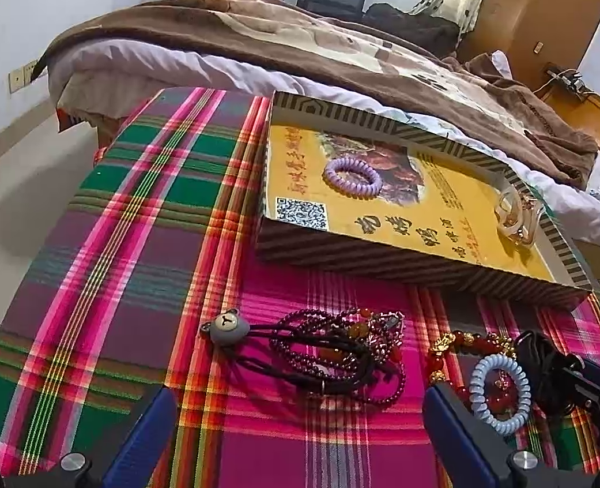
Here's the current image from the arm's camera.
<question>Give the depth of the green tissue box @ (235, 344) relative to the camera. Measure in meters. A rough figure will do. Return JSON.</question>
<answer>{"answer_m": null}</answer>
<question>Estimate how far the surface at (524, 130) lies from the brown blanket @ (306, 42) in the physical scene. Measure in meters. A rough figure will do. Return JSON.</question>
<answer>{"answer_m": 0.92}</answer>
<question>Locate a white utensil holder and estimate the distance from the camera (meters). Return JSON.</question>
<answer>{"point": null, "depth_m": null}</answer>
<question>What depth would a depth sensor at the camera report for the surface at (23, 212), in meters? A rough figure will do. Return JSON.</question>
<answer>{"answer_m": 0.83}</answer>
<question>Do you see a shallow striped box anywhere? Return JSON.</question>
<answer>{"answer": true}</answer>
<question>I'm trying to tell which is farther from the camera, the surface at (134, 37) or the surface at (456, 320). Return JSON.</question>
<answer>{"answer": "surface at (134, 37)"}</answer>
